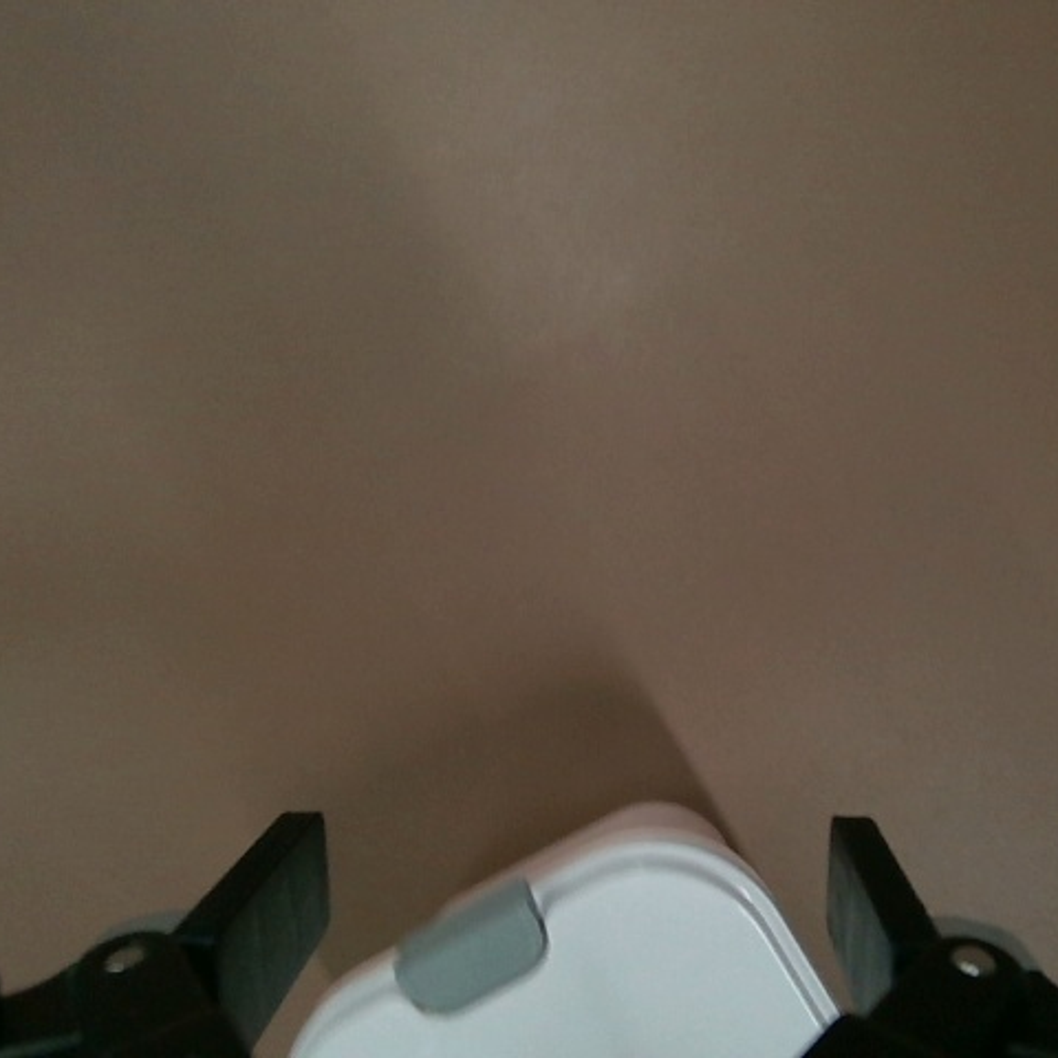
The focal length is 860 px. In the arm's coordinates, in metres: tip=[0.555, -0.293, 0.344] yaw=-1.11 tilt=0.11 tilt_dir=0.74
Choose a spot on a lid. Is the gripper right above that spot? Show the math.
Lid: at (646, 946)
Going straight down, the gripper lands at: (633, 653)
Error right in the image ~ 0.009 m
Error up in the image ~ -0.106 m
Image right, in the arm's axes = (cos(yaw), sin(yaw)) = (cos(-1.11), sin(-1.11)) = (0.445, -0.896)
Image up, in the arm's axes = (-sin(yaw), cos(yaw)) = (0.896, 0.445)
Move = error right * image right + error up * image up = 0.009 * (0.445, -0.896) + (-0.106) * (0.896, 0.445) = (-0.091, -0.055) m
Target = tip + move = (0.555, -0.293) + (-0.091, -0.055) = (0.464, -0.348) m
Length of the move = sqrt((-0.091)**2 + (-0.055)**2) = 0.106 m
Lined up (within 0.02 m)? 0.106 >= 0.02, so no
